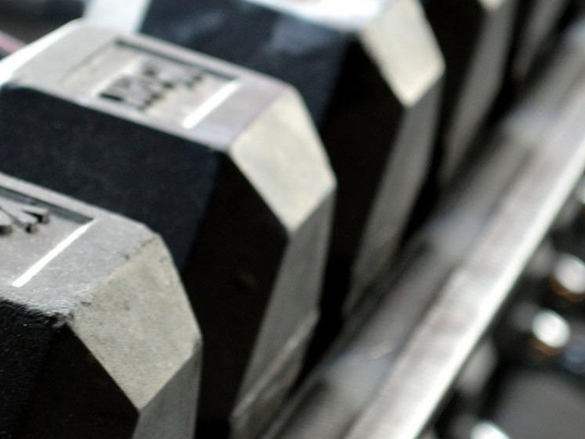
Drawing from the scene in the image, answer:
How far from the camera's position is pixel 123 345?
0.40 meters

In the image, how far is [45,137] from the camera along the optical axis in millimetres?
489

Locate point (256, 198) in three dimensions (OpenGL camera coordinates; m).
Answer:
(-0.01, 0.01, -0.49)

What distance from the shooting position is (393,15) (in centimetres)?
61

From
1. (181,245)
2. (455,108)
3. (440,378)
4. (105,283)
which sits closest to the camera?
(105,283)

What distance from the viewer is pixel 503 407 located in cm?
111

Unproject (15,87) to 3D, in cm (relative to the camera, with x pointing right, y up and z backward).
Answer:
(-8, 4, -49)

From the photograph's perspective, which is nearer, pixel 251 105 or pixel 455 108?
pixel 251 105

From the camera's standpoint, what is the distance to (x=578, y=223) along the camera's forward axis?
111 centimetres

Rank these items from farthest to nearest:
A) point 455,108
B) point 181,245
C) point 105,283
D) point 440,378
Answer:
1. point 455,108
2. point 440,378
3. point 181,245
4. point 105,283

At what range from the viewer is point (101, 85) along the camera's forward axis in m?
0.50

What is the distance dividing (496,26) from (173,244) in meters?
0.30

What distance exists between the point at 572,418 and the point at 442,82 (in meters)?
0.48

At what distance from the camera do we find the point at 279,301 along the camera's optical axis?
531mm

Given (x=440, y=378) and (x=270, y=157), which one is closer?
(x=270, y=157)

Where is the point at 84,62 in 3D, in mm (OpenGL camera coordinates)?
(-67, 50, -514)

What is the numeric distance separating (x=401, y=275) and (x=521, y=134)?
0.17 m

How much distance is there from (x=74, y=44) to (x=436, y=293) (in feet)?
0.68

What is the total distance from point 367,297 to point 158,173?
0.21m

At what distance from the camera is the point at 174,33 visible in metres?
0.60

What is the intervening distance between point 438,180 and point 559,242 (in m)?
0.35

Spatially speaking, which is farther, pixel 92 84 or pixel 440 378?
pixel 440 378

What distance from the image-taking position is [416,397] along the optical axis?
59cm
